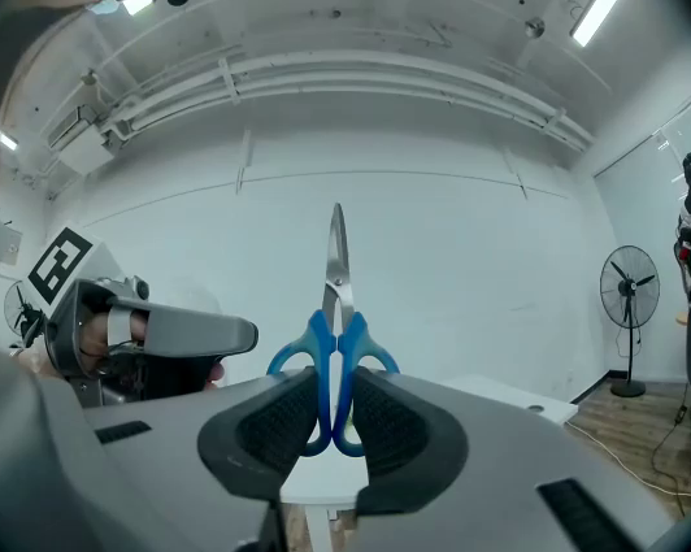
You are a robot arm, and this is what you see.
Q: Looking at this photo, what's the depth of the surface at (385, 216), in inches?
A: Somewhere near 49.7 inches.
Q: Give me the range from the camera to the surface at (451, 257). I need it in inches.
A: Roughly 48.5 inches.
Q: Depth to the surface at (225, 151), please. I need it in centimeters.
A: It's 130.6 centimeters away.
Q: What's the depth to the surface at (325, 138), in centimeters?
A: Looks like 138.2 centimeters.
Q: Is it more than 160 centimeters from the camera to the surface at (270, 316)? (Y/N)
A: N
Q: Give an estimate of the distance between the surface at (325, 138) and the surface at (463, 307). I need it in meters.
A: I'd say 1.621 meters.
